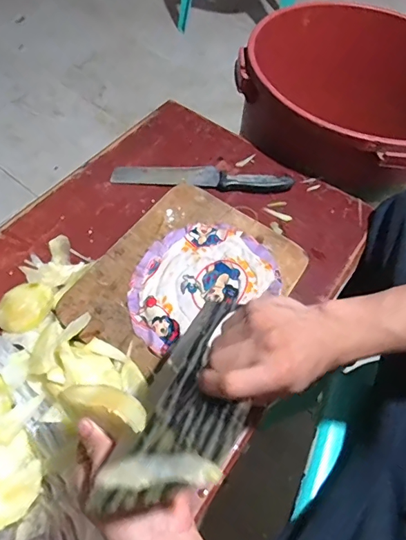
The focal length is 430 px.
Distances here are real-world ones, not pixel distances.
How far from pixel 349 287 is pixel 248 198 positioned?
0.693ft

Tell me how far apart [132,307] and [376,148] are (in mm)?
441

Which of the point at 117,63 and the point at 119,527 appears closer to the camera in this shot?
the point at 119,527

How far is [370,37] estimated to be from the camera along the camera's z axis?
89.2cm

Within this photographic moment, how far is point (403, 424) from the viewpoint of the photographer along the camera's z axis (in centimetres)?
46.4

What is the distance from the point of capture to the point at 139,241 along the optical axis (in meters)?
0.607

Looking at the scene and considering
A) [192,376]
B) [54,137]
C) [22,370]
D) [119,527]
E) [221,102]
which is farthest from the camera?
[221,102]

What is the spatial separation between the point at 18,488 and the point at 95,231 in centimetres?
34.3

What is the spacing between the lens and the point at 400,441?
45.4cm

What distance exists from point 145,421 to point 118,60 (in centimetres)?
146.6

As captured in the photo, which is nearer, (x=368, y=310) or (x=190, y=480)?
(x=190, y=480)

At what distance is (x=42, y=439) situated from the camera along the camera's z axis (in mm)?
460

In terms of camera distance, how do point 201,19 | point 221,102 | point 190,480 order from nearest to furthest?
point 190,480 → point 221,102 → point 201,19

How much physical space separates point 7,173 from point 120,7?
983mm

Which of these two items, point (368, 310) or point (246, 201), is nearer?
point (368, 310)

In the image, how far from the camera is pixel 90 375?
0.471m

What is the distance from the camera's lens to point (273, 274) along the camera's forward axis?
23.52 inches

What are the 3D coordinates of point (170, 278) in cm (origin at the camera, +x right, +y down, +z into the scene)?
(-4.4, 1.1, 57.8)

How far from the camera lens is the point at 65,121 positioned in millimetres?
1404

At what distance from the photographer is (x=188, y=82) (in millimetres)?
1501

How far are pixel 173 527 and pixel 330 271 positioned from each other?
0.422 meters

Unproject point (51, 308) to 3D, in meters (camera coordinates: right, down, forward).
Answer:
(-0.197, 0.050, 0.561)

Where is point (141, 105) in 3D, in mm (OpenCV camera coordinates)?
(-217, -582, 1492)
